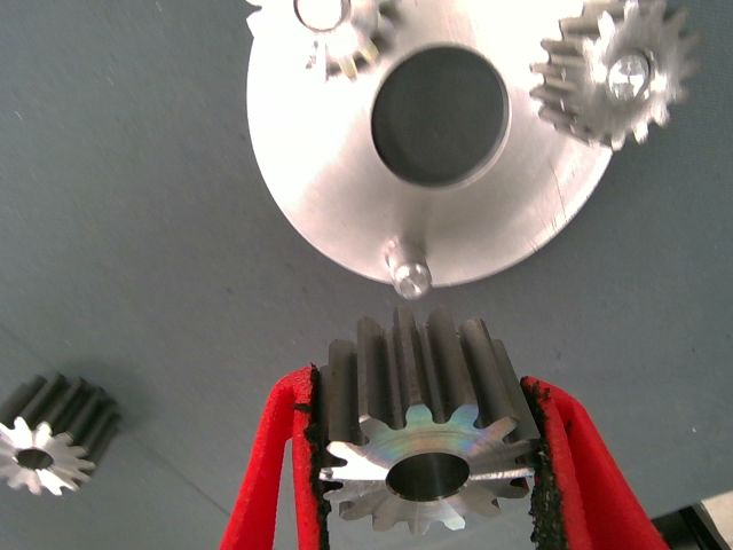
the surface at (687, 409) distance to camera: 10 inches
the bare pin near (407, 274) camera distance: 7 inches
direct distance the surface at (239, 380)–the bare pin near (407, 274): 4 inches
nearest to cam (the surface at (560, 509)|the surface at (625, 246)): The surface at (560, 509)
the surface at (165, 133) camera depth: 7 inches
farther item, the surface at (255, 196) vs the surface at (239, 380): The surface at (239, 380)
lens-to-surface at (49, 366) distance: 9 inches
